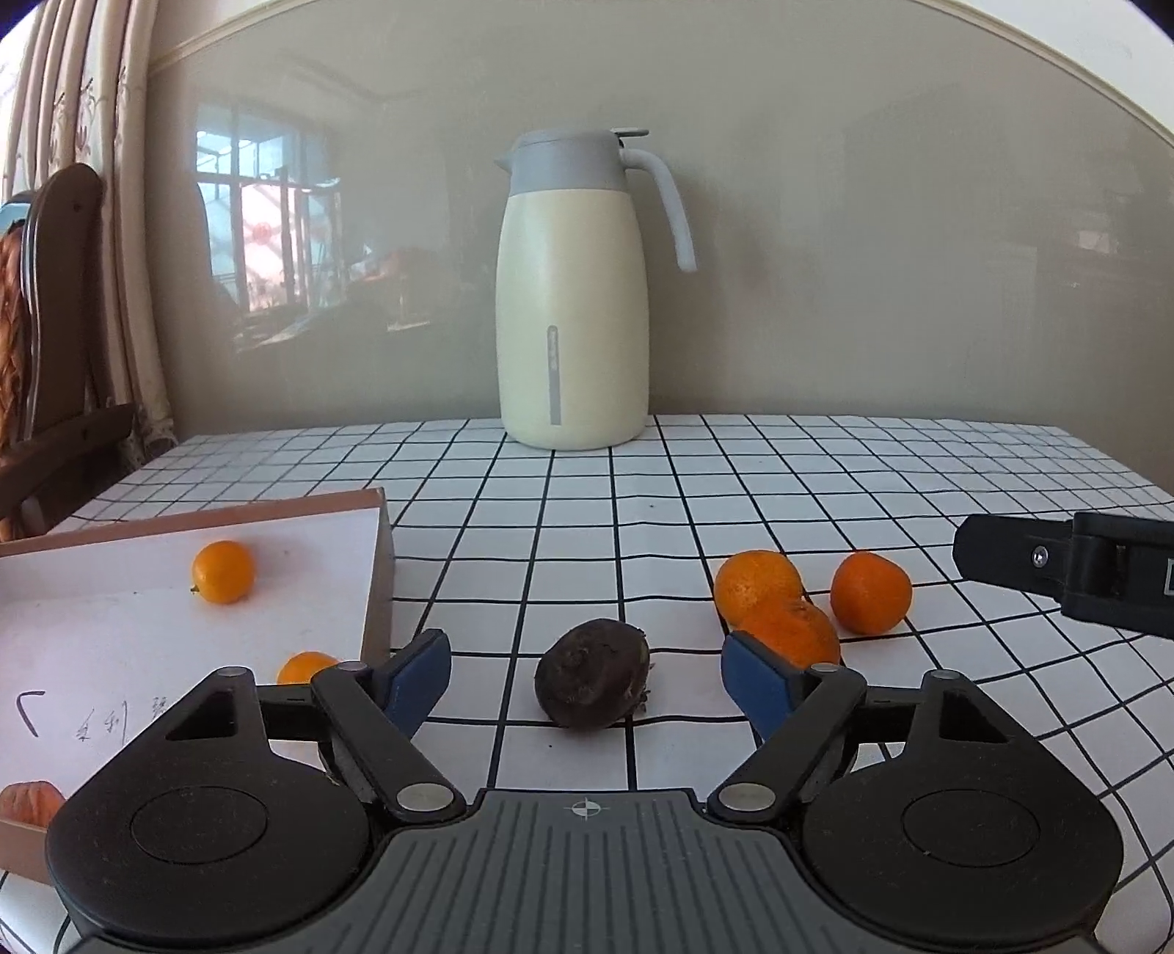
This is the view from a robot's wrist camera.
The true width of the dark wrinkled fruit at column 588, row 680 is 4.0 centimeters.
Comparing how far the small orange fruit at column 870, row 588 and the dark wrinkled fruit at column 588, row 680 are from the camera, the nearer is the dark wrinkled fruit.
